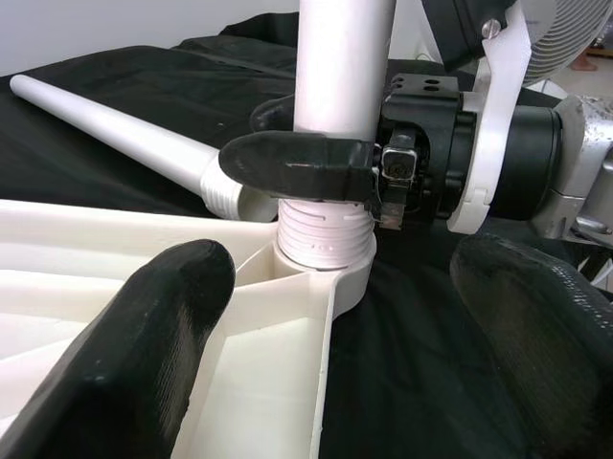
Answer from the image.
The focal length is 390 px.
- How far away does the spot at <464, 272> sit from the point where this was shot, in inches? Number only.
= 3.8
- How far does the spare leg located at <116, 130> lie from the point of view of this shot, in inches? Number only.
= 11.9
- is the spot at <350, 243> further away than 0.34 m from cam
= Nope
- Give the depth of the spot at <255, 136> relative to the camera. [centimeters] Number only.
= 15.6
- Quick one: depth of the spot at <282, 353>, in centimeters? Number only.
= 16.8
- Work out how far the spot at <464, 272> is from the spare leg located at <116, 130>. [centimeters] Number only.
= 29.1
